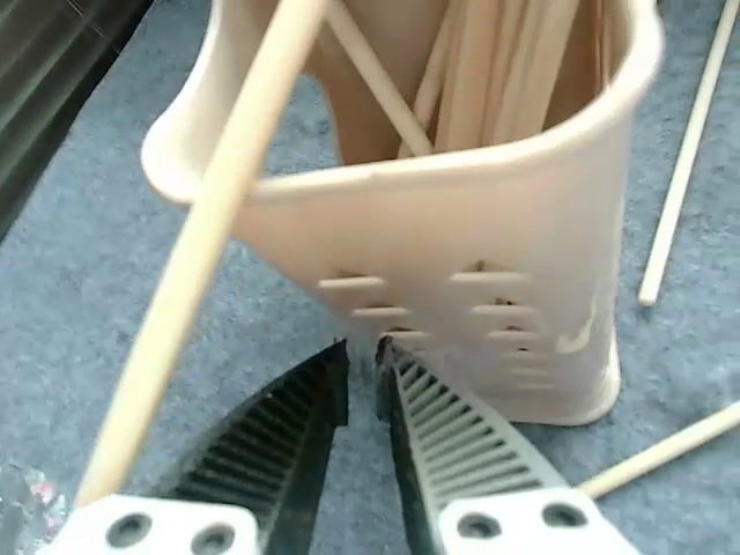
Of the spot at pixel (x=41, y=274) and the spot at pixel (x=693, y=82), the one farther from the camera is the spot at pixel (x=41, y=274).
